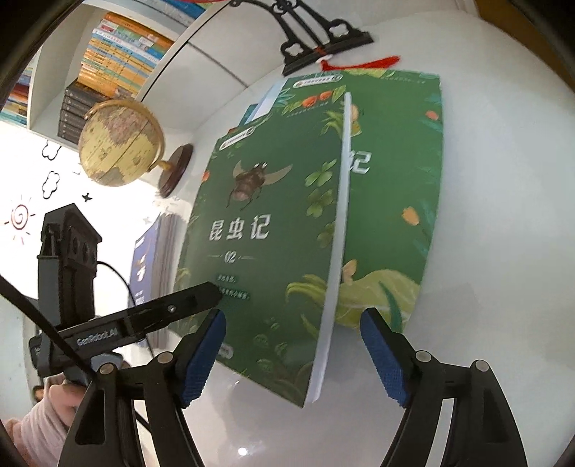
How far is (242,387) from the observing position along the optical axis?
0.543 ft

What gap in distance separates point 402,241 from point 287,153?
0.105m

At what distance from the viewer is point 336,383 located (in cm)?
12.2

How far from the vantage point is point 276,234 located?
0.141m

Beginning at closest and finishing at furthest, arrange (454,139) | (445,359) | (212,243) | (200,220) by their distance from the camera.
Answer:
(445,359) < (454,139) < (212,243) < (200,220)

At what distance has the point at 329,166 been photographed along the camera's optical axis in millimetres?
132

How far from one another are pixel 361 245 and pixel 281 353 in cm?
7.6

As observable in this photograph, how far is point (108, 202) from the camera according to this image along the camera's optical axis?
1293 mm

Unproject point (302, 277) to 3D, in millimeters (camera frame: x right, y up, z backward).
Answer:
(6, -13, -123)

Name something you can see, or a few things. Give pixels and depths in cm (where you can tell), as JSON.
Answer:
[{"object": "black ornate stand", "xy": [323, 39]}, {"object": "bookshelf", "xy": [118, 46]}, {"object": "red tassel", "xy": [363, 64]}, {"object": "globe", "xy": [118, 143], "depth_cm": 26.0}]

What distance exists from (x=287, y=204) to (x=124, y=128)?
0.363m

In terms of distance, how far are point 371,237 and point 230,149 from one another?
0.173 metres

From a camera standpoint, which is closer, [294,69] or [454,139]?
[454,139]

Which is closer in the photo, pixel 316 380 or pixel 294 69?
pixel 316 380

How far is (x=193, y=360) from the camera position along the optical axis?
71 mm

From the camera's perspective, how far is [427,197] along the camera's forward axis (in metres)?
0.104

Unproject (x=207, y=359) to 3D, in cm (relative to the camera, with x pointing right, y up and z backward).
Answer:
(-3.5, -4.5, -8.2)

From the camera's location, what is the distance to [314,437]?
11.6 cm
